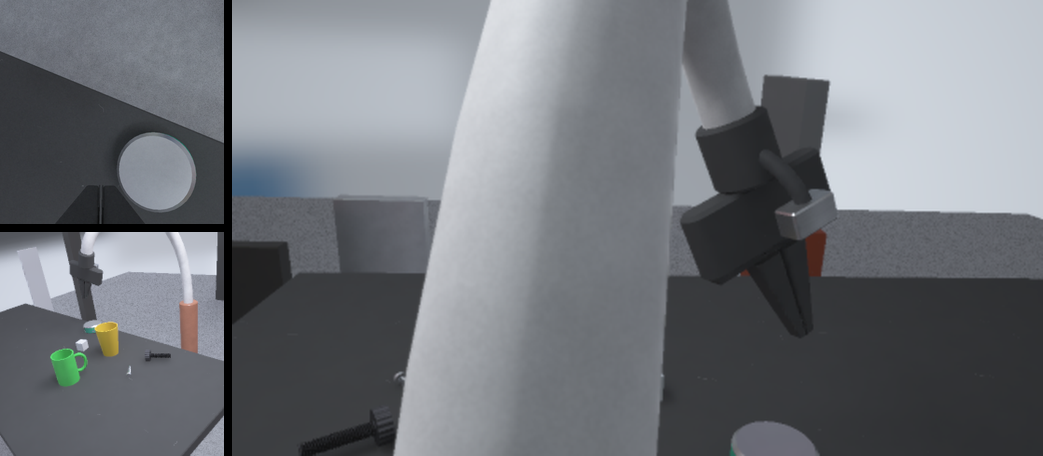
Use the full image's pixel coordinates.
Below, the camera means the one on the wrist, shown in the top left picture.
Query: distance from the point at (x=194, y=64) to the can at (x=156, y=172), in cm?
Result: 101.5 cm.
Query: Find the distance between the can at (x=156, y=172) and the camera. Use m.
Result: 0.226 m.
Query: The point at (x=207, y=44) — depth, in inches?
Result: 43.4 in.
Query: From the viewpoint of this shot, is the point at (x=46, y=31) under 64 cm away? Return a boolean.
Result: False
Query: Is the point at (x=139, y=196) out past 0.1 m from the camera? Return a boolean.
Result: True
